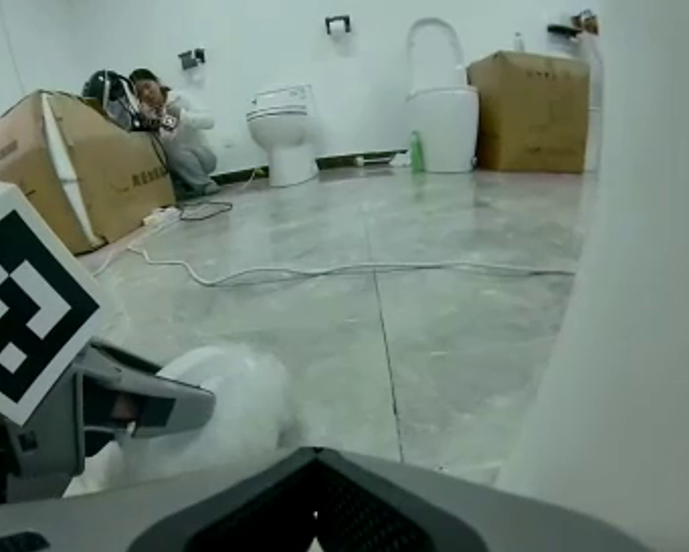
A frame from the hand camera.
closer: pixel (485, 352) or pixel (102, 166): pixel (485, 352)
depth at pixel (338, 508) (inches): 3
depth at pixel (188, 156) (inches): 68
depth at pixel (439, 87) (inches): 57
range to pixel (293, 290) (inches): 20
